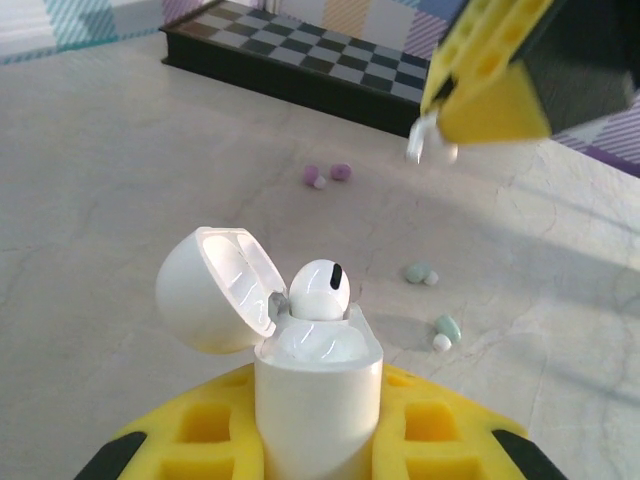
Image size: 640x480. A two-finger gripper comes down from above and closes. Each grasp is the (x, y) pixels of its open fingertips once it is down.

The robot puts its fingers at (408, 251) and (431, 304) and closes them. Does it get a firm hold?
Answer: Yes

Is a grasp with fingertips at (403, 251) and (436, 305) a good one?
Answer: Yes

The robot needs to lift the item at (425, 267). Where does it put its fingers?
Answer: [[417, 260], [423, 292]]

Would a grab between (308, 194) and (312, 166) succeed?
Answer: Yes

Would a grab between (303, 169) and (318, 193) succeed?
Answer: Yes

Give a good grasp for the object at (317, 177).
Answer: [[293, 162], [332, 201]]

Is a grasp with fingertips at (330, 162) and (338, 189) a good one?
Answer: Yes

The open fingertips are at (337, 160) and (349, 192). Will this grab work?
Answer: Yes

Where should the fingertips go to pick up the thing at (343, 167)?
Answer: [[329, 159], [351, 193]]

